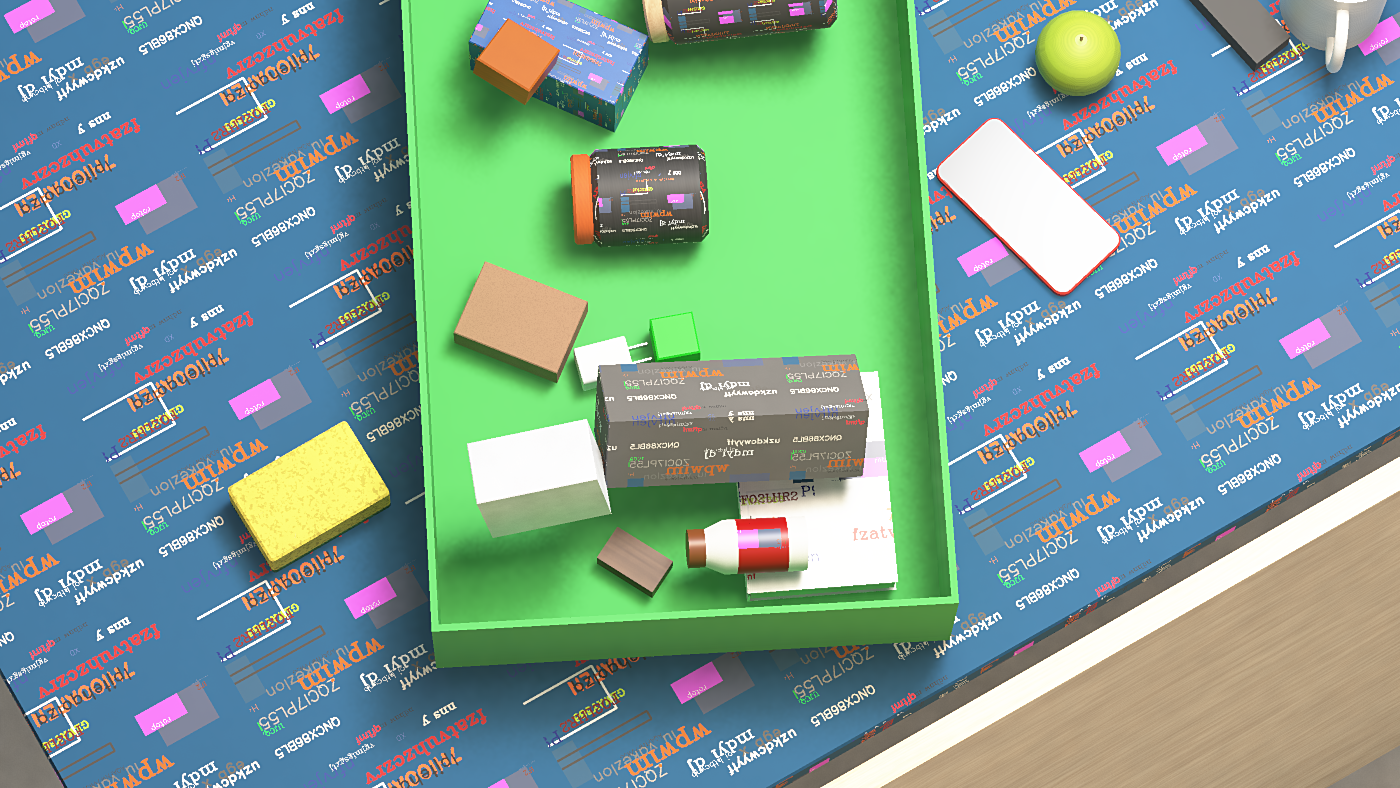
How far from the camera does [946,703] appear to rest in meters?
5.15

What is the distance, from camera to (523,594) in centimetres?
441.4

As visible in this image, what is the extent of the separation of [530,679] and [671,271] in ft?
1.14

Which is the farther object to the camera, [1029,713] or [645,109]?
[645,109]

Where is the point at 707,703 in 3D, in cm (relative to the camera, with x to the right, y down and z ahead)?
(0.6, 24.0, 439.5)

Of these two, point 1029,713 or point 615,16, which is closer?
point 1029,713

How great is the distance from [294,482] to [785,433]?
0.39 metres

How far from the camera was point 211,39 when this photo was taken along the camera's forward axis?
4.54 m

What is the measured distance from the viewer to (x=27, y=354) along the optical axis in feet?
14.65

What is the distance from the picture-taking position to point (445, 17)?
454.5 centimetres

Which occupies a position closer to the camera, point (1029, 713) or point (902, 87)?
point (1029, 713)

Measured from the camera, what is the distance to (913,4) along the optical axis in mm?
4430

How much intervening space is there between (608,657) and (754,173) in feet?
1.35

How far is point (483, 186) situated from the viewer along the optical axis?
14.783 feet

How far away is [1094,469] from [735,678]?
329 millimetres

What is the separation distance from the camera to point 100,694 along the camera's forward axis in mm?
4390

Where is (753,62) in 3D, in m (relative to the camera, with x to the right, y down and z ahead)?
(0.043, -0.266, 4.538)
